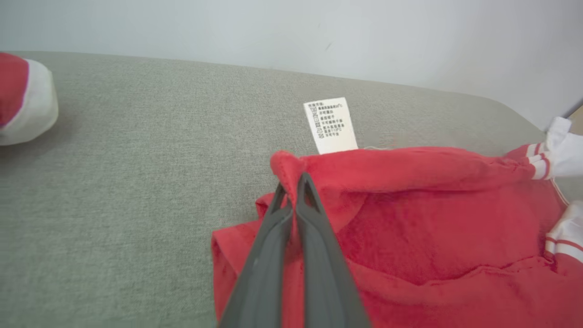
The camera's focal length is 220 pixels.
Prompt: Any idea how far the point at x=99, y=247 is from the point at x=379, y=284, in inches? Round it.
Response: The actual distance between the point at x=99, y=247 and the point at x=379, y=284 is close to 7 inches.

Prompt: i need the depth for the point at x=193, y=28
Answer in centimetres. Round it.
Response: From the lens, the point at x=193, y=28 is about 40 centimetres away.

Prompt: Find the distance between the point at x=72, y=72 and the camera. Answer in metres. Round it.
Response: The distance from the camera to the point at x=72, y=72 is 0.22 metres.

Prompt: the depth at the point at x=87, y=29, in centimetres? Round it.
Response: From the viewpoint of this photo, the point at x=87, y=29 is 36 centimetres away.

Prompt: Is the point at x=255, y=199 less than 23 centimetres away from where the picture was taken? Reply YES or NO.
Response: YES.

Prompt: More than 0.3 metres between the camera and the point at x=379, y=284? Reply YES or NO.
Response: NO.

